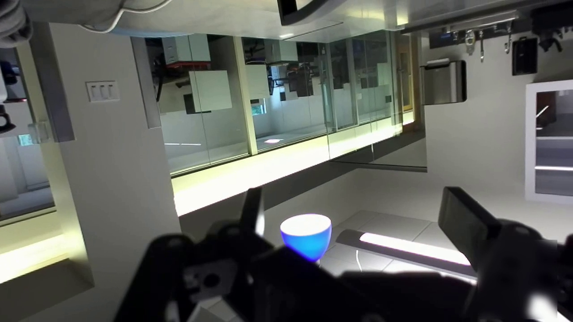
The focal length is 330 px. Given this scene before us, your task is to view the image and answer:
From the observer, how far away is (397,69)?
533.0 cm

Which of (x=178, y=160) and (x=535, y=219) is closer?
(x=535, y=219)

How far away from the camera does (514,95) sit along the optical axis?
2.73 m

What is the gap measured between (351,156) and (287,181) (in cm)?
107.6

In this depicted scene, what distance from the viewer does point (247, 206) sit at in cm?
13.6

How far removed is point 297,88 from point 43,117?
444.0 cm

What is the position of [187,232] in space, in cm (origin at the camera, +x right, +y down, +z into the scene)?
(-78.2, 54.2, 253.0)

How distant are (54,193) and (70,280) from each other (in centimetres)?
54.7

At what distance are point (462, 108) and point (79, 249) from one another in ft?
10.44

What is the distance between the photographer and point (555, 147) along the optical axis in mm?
2554

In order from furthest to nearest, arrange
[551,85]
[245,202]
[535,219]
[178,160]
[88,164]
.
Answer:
[178,160]
[535,219]
[551,85]
[88,164]
[245,202]

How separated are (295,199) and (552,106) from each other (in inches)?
85.52

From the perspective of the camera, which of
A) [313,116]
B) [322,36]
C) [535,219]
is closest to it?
[322,36]

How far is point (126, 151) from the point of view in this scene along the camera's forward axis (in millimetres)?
1988

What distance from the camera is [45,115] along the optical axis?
5.726 ft

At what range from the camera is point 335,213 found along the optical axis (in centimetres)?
353.5

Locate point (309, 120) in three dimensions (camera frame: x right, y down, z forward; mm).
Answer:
(368, -746, 5918)

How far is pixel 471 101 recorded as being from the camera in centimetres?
294.5

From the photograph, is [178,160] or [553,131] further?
[178,160]

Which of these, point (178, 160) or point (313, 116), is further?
point (313, 116)

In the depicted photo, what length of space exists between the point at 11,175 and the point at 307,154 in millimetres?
3486

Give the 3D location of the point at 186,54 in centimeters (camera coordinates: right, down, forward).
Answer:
(-133.7, -139.8, 428.8)

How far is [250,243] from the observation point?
0.11 m
